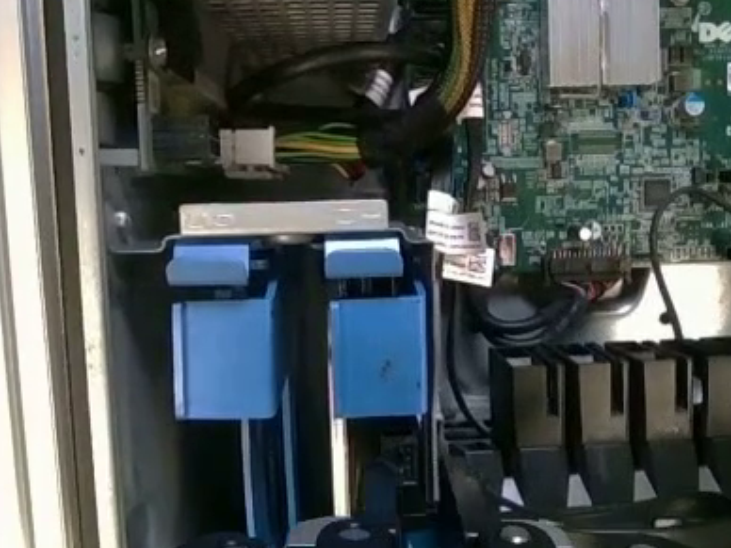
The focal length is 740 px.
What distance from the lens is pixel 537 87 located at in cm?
29.3

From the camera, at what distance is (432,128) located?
22.7cm

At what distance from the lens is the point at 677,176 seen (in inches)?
11.79

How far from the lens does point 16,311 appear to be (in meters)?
0.320

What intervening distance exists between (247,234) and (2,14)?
218mm

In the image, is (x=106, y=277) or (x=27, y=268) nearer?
(x=106, y=277)

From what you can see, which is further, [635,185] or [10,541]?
[10,541]

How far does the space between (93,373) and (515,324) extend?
0.181m

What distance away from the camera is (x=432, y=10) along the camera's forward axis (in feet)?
0.925

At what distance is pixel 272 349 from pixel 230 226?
0.092 ft

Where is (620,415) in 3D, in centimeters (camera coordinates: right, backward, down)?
(7.9, -23.2, 4.4)

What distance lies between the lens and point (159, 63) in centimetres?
17.4

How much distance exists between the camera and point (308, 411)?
0.677 ft

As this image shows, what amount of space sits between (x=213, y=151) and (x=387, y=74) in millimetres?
131

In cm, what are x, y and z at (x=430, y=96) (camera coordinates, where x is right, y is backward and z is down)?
(2.0, -22.4, -5.4)

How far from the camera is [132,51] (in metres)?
0.167
